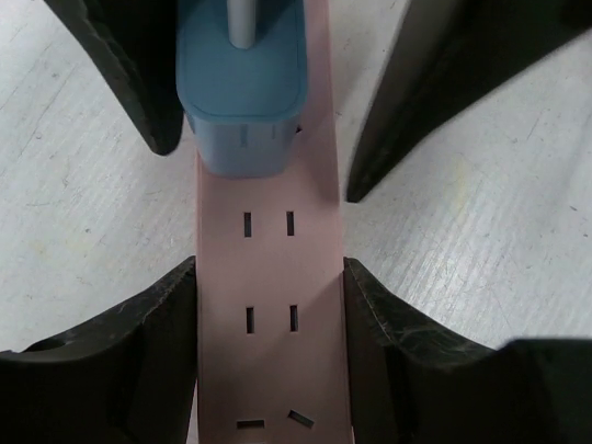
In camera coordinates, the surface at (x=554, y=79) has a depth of 17.1 cm.
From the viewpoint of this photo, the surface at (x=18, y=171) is 15.5 cm away.
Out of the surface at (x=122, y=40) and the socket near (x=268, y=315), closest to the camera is the surface at (x=122, y=40).
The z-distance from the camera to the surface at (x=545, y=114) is 16.8 cm.
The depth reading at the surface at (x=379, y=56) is 16.9 cm.
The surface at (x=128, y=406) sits 7.4 cm from the camera.
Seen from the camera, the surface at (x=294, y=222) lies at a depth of 12.8 cm.
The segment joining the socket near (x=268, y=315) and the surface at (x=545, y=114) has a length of 13.4 cm.
